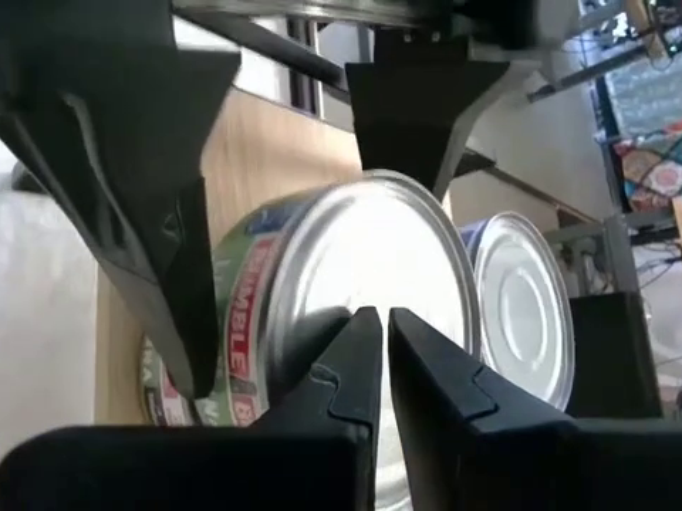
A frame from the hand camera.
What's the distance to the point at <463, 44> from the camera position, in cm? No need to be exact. Roughly 13 cm.
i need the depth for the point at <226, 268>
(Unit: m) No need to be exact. The depth is 0.11 m.
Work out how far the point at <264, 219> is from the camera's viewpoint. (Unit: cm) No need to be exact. Depth: 12 cm.
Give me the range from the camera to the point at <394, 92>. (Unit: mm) Close to 149 mm.
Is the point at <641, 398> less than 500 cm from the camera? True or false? True
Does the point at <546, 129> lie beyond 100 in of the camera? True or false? True
